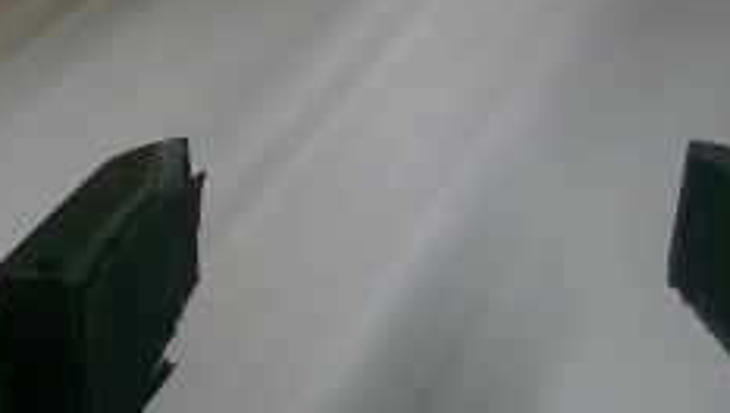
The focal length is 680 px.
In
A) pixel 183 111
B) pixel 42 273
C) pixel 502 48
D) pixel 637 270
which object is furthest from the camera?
pixel 502 48

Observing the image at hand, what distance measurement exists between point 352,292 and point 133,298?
128mm

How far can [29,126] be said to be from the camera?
0.729 feet

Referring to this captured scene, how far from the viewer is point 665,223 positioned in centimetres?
21.8

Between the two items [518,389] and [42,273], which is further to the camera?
[518,389]

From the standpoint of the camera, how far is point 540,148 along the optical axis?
0.229 metres

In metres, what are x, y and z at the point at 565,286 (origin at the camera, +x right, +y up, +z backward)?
(0.060, -0.023, -0.204)

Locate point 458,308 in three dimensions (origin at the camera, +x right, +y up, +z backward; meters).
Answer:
(0.027, -0.029, -0.200)

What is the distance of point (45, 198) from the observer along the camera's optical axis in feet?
0.689

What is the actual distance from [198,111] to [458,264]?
100 mm

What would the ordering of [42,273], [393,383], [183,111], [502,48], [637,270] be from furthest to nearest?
[502,48], [183,111], [637,270], [393,383], [42,273]

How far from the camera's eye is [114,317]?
0.071 m

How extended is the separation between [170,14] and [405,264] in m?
0.131

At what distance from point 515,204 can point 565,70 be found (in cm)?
6.3

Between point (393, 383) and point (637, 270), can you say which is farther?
point (637, 270)

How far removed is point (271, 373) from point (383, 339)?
32 millimetres

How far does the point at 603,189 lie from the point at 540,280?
41 millimetres

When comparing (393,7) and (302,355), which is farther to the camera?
(393,7)

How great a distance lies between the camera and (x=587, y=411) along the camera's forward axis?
18.7 cm

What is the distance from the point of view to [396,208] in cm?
21.5

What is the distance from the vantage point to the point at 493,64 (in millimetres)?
247

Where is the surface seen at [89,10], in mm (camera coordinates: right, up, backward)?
(-103, 73, -249)

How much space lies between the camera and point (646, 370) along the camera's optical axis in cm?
19.3
